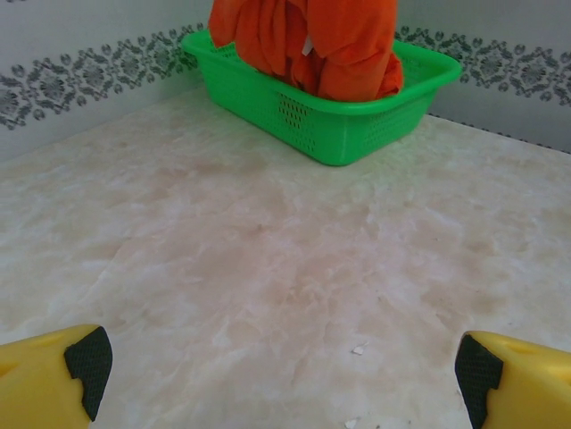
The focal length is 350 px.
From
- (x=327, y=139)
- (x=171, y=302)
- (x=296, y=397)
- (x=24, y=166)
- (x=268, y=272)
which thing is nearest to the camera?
(x=296, y=397)

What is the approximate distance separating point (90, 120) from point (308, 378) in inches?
18.93

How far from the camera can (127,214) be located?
0.373 meters

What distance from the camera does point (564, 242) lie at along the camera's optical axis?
34.3 cm

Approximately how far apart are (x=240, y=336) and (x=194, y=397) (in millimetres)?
52

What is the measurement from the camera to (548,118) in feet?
1.739

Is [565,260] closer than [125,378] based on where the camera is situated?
No

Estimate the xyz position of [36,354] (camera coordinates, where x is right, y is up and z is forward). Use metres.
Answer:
(-0.052, -0.029, 0.074)

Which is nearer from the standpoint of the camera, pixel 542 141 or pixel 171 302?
pixel 171 302

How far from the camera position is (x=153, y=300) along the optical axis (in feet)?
0.947

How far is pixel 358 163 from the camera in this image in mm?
454

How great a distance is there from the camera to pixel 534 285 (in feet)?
0.992

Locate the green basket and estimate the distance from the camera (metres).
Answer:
(357, 125), 0.383 metres

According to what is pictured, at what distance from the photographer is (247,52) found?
0.408 m

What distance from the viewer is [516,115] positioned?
55.5 cm

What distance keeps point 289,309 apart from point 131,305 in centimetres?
12.9

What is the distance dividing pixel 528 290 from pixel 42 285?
1.371 ft

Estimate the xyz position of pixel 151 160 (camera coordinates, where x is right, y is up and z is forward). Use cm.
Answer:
(-16.7, 7.4, 45.5)
